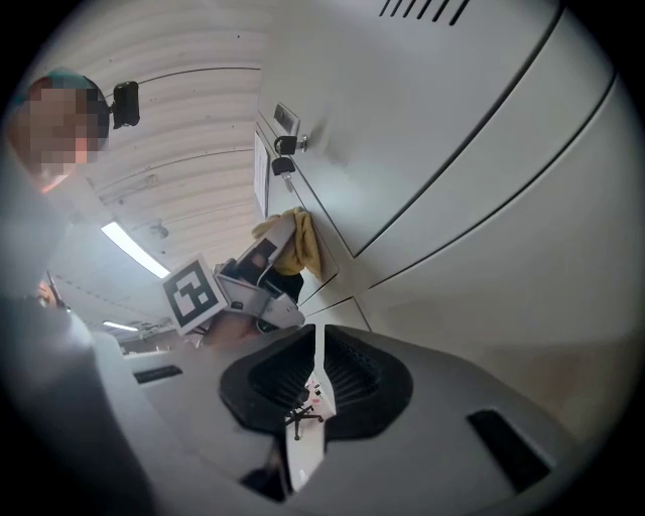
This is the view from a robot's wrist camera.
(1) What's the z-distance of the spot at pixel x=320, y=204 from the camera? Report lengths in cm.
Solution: 16.5cm.
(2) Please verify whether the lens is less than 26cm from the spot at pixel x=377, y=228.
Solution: Yes.
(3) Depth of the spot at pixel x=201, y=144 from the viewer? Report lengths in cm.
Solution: 91.9cm.
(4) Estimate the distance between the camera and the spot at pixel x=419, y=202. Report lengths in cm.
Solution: 7.4cm.
